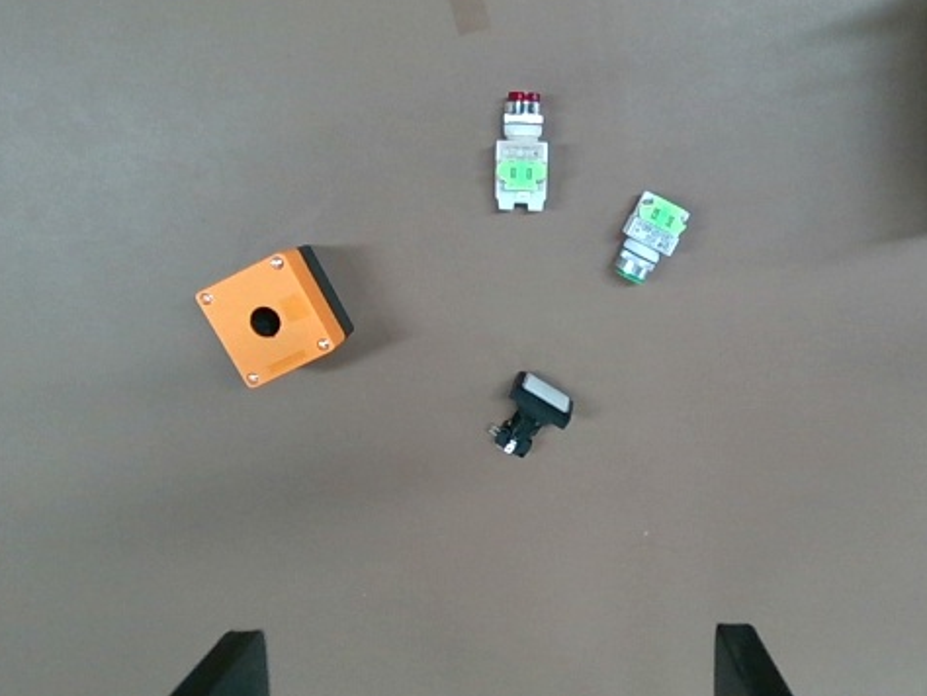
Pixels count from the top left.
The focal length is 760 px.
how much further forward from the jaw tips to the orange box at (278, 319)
37.7 centimetres along the approach axis.
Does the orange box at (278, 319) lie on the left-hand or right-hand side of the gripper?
Left!
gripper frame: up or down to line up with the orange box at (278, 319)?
It's up.
